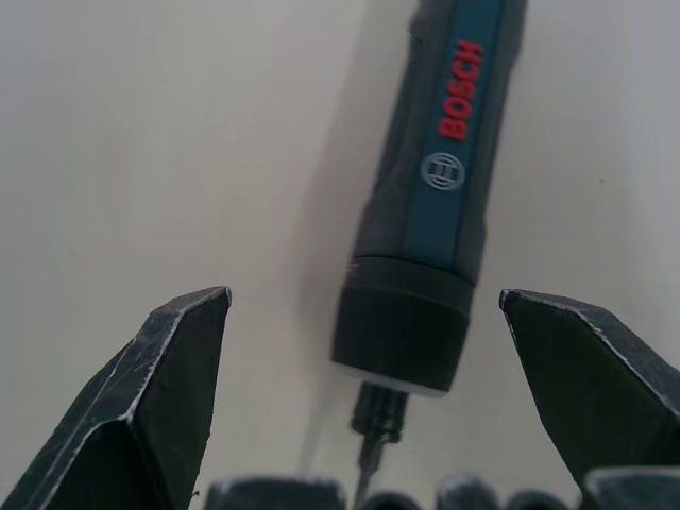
The real-world distance between the spot at pixel <341, 135> and the spot at pixel <395, 414> is approximately 10.4 centimeters.
The real-world distance between the spot at pixel <357, 299> and the spot at pixel <573, 319> is approximately 5.0 centimeters.
The real-world distance between the spot at pixel <526, 344> and the spot at pixel <522, 305> is approximately 1.0 centimeters.
Weighing the spot at pixel <419, 32> against the spot at pixel <526, 344> for camera distance, the nearer is the spot at pixel <526, 344>.
Seen from the camera, the spot at pixel <573, 319> lies at a depth of 7.7 centimeters.
